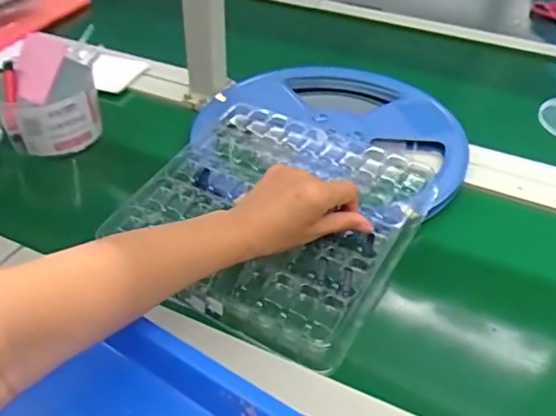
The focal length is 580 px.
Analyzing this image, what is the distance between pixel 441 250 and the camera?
609 mm

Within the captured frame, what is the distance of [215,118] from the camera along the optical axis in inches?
26.51

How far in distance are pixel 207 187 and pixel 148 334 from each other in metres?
0.188

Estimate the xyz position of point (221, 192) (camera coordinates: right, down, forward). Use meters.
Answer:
(-0.058, -0.015, 0.597)

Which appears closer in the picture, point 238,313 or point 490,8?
point 238,313

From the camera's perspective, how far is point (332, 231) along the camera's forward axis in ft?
1.716

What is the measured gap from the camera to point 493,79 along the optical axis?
995mm

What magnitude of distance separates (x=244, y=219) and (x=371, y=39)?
0.646m

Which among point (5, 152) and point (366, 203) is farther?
point (5, 152)

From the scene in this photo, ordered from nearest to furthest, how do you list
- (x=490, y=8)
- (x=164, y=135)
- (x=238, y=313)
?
1. (x=238, y=313)
2. (x=164, y=135)
3. (x=490, y=8)

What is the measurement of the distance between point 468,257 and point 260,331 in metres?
0.243

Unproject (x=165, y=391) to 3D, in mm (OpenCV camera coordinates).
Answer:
(-86, 141, 446)

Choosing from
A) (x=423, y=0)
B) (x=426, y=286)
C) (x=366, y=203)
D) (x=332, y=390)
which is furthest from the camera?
(x=423, y=0)

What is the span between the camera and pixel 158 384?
17.67 inches

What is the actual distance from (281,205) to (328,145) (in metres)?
0.163

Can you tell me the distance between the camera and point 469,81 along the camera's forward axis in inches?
39.64

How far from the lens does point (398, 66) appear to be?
102.7cm

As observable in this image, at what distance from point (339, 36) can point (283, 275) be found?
0.626 meters

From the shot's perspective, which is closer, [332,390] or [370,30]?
[332,390]

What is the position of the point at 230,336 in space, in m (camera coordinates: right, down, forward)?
(-0.040, 0.111, 0.499)

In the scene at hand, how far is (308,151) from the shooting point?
0.640 m

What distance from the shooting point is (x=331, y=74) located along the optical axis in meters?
0.815

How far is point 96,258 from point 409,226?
318 mm
